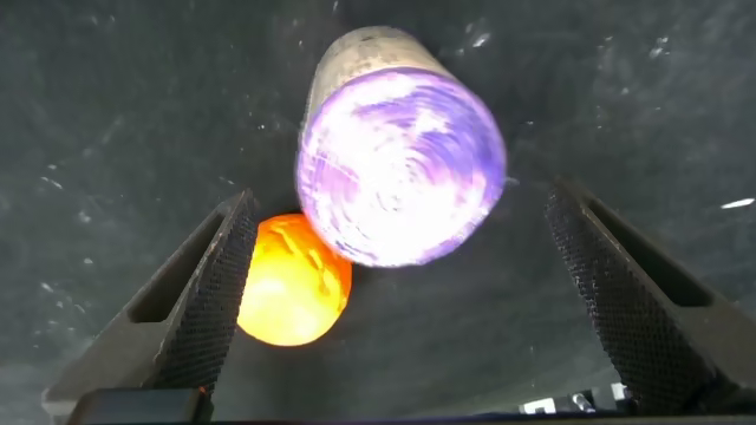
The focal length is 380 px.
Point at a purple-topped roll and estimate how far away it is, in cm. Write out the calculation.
Location: (399, 161)
Edges: (318, 231), (455, 80)
Size in the image = √((455 − 318)² + (231 − 80)²) = 204 px
Actual size ≈ 5.8 cm
Distance = focal length × actual size / size in the image = 380 × 5.8 / 204 = 10.8 cm
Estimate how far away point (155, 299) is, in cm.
8.2
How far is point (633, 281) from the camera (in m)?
0.079
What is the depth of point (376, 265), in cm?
12.6
